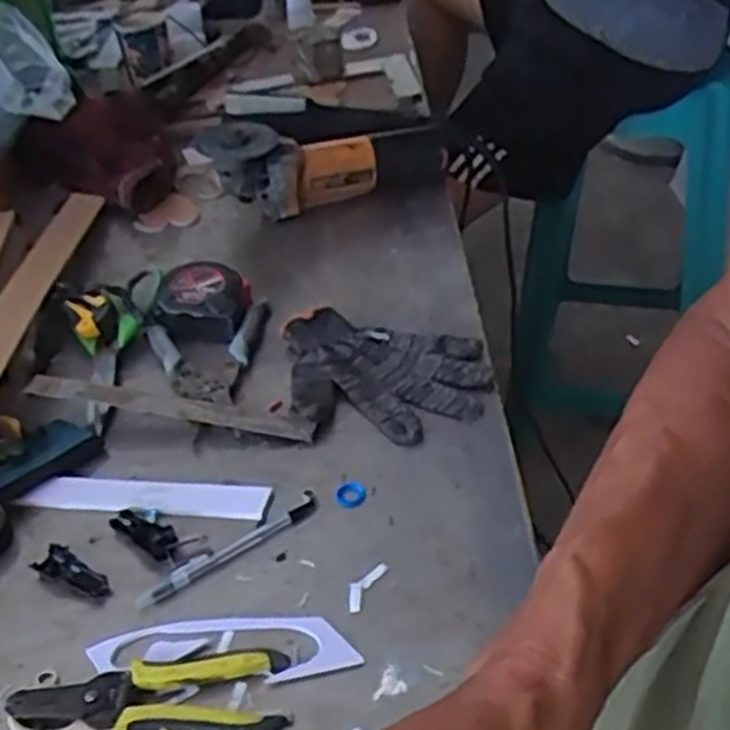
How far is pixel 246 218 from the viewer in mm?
1083

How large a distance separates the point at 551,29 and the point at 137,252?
2.356ft

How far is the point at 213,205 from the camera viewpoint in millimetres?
1088

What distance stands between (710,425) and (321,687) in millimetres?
311

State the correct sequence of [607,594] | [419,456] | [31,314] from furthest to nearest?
[31,314] → [419,456] → [607,594]

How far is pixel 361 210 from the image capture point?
1074 mm

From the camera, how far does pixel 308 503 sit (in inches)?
27.02

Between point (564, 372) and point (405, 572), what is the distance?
138.0 cm

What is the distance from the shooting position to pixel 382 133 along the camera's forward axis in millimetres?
1091

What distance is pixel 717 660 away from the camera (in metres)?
0.287

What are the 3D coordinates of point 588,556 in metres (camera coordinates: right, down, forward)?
(0.080, 0.069, 0.322)

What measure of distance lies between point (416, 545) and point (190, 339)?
32.7 cm

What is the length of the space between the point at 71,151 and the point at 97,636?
2.193 ft

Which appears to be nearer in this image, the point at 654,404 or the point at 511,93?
the point at 654,404

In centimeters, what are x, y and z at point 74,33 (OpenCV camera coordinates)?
(-44.2, -49.5, 146.3)

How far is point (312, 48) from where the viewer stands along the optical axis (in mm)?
1311

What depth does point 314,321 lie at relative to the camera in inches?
33.49

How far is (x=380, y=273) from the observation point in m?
0.958

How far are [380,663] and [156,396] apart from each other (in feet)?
1.091

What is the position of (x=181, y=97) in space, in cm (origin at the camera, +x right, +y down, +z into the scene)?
(-24.3, -34.6, 125.8)

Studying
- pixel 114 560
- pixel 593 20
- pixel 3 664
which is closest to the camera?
pixel 3 664

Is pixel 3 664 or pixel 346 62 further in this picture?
pixel 346 62

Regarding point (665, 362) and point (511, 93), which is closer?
point (665, 362)
